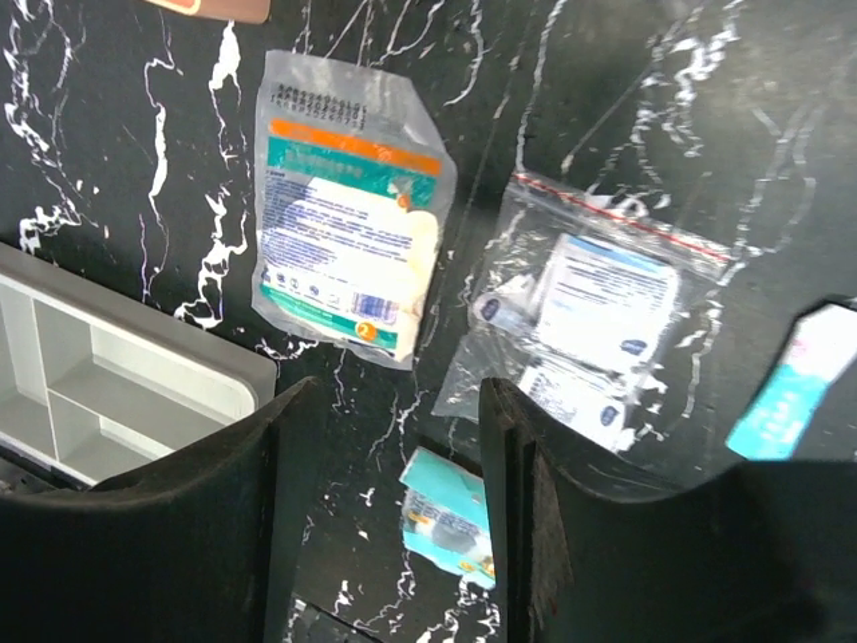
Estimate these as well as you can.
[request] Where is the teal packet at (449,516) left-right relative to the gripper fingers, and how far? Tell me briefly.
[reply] Just about 1.9 centimetres right.
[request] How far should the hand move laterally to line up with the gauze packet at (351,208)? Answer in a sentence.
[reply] It's 2.5 centimetres left.
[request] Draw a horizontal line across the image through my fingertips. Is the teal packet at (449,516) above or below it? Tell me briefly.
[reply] The teal packet at (449,516) appears below the fingertips in the image.
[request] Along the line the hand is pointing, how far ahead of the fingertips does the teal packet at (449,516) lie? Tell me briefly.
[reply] 2.1 centimetres forward.
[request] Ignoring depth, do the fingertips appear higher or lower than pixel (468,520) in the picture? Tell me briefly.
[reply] In the picture, the fingertips appear higher than pixel (468,520).
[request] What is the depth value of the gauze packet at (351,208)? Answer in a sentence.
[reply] The depth is 23.8 centimetres.
